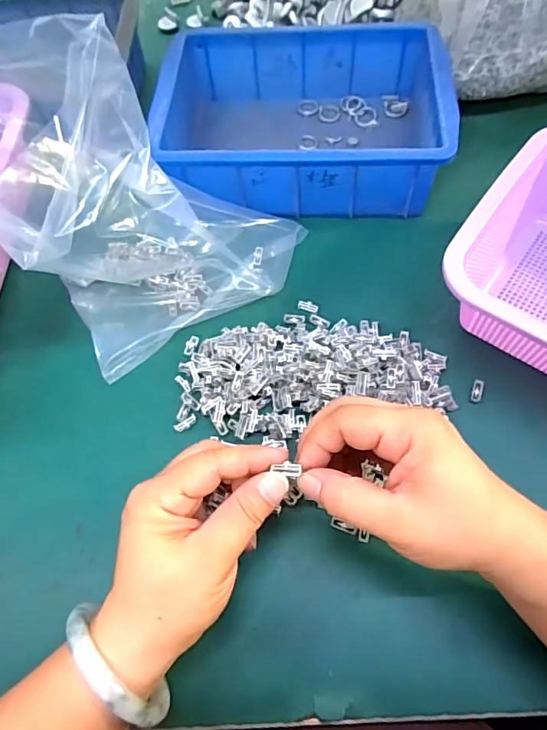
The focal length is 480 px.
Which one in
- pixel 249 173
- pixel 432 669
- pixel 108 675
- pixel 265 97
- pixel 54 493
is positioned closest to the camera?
pixel 108 675

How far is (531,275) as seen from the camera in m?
0.39

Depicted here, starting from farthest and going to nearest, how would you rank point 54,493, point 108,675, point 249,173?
point 249,173
point 54,493
point 108,675

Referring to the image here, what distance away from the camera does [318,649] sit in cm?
27.8

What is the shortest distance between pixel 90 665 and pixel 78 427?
0.558 ft

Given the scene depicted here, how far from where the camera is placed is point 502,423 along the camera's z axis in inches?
13.18

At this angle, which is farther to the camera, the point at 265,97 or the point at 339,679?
the point at 265,97

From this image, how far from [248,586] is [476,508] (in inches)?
5.93

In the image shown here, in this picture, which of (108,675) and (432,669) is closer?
(108,675)

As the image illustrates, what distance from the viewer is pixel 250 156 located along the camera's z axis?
1.234ft

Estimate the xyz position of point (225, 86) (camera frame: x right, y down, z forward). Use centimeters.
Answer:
(-4.9, -28.5, 48.9)

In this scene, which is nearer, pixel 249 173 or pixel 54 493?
pixel 54 493

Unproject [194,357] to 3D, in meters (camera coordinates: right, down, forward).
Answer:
(-0.059, -0.005, 0.361)

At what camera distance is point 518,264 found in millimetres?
390

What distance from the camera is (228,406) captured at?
0.34 metres

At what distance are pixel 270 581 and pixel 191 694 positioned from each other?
7.2cm

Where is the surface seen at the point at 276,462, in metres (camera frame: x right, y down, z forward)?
(0.001, 0.050, 0.249)

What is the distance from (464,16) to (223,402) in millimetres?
401

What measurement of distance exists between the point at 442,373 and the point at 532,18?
335 mm

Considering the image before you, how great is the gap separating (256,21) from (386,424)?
0.53 m

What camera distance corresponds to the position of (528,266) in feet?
1.28

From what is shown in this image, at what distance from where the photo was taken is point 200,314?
38.3 cm

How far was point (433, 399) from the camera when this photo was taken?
0.34 metres
